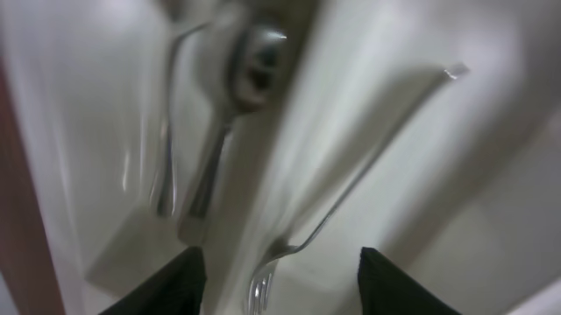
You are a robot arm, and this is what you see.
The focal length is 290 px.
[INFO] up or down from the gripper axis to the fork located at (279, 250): down
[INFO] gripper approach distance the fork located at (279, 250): 7 cm
